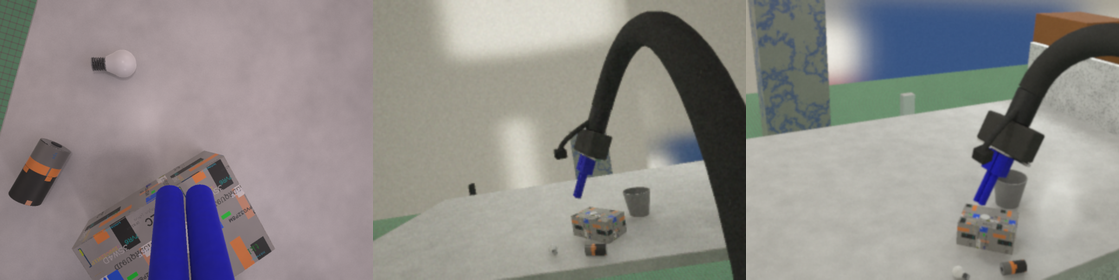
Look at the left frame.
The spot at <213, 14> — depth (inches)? 9.4 in
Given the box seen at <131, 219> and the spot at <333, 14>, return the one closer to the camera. The box seen at <131, 219>
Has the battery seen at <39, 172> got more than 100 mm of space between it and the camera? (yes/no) Yes
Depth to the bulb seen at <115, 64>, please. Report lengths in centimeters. 20.2 cm
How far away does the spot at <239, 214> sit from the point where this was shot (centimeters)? 18.7 cm
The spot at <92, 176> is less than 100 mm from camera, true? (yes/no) No
